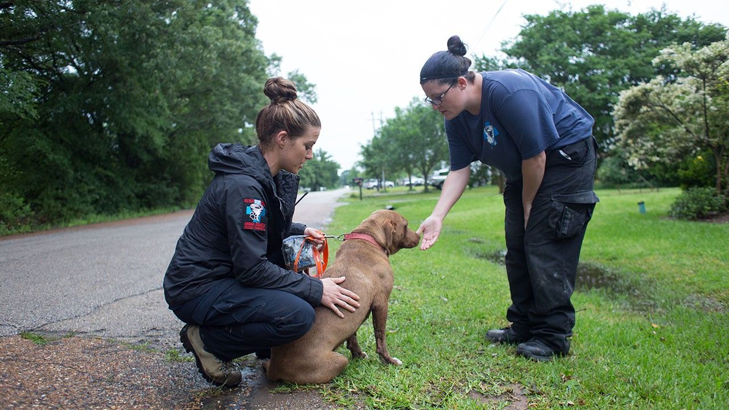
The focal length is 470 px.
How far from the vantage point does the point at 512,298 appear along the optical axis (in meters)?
3.98

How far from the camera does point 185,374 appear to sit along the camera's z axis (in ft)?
10.6

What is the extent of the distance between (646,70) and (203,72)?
25.9 m

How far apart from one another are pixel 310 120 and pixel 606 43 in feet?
108

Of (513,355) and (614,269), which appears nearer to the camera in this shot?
(513,355)

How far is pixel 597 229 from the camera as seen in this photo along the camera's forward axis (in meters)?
11.6

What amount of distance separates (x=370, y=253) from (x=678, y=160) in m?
11.6

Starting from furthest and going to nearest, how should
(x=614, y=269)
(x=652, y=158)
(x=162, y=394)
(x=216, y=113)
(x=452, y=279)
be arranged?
(x=216, y=113), (x=652, y=158), (x=614, y=269), (x=452, y=279), (x=162, y=394)

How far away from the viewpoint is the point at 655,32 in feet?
103

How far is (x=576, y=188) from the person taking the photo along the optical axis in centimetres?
342

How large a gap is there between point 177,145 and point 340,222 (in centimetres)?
1195

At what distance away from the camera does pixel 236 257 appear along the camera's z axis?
2717 millimetres

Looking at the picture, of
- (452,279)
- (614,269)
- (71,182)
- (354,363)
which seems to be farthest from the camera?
(71,182)

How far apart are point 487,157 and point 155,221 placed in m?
14.9

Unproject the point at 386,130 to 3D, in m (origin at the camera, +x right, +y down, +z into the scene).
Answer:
(1.97, -6.50, 40.75)

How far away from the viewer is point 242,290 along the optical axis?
2830mm

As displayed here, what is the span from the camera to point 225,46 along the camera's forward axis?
19.6 metres

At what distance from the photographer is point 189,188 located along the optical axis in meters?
24.4

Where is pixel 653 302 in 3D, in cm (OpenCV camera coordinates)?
(363, 123, 585)

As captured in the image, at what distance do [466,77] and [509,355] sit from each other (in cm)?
213

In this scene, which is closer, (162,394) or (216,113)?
(162,394)

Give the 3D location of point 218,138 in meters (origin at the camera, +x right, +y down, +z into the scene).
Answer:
(-8.12, -3.69, 25.91)

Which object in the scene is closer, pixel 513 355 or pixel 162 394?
pixel 162 394
